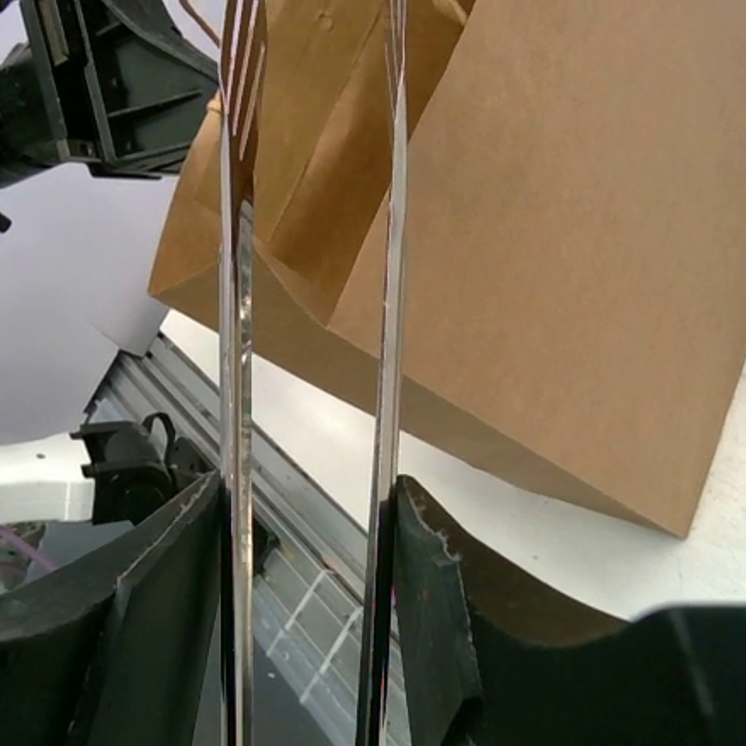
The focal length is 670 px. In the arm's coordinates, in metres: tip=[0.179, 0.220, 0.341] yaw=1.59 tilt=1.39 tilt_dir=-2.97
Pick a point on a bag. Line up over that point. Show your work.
Bag: at (610, 152)
Going straight down, the gripper lands at: (308, 490)
Error right in the picture ≈ 0.057 m
Error up in the picture ≈ 0.154 m
Picture right, in the arm's axes = (cos(yaw), sin(yaw)) = (cos(1.59), sin(1.59)) = (-0.019, 1.000)
Picture up, in the arm's axes = (-sin(yaw), cos(yaw)) = (-1.000, -0.019)
Move = error right * picture right + error up * picture up = 0.057 * (-0.019, 1.000) + 0.154 * (-1.000, -0.019) = (-0.155, 0.054) m
Target = tip + move = (0.179, 0.220) + (-0.155, 0.054) = (0.024, 0.274) m
Distance to move = sqrt((-0.155)^2 + 0.054^2) = 0.164 m
Lined up already (within 0.02 m)? 0.164 >= 0.02, so no
